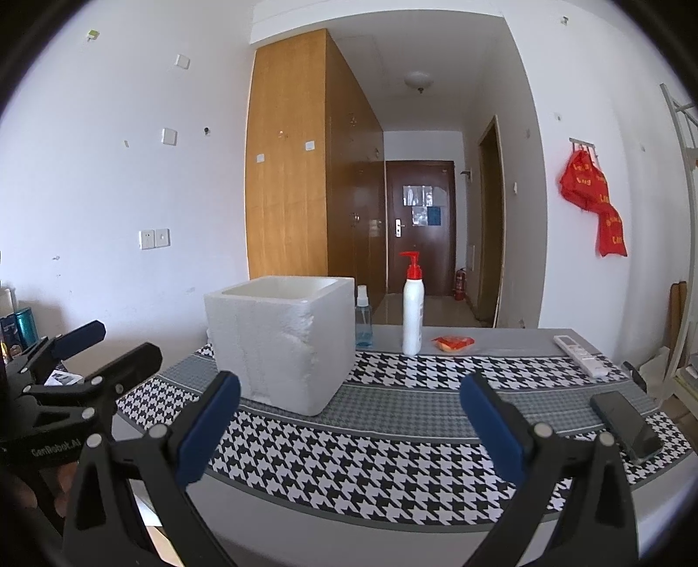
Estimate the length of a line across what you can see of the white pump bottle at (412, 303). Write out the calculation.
Real span ~ 19.9 cm
Endpoints: (412, 251), (413, 355)
Span in the image = sqrt((413 - 412)**2 + (355 - 251)**2) = 104 px
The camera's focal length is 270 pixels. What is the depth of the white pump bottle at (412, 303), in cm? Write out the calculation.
Depth = focal length * real span / span in the image = 270 * 19.9 / 104 = 51.7 cm
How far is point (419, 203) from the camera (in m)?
3.661
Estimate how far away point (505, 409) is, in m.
0.076
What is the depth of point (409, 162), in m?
3.543
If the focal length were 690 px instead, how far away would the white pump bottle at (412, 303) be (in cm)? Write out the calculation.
Depth = focal length * real span / span in the image = 690 * 19.9 / 104 = 132.0 cm
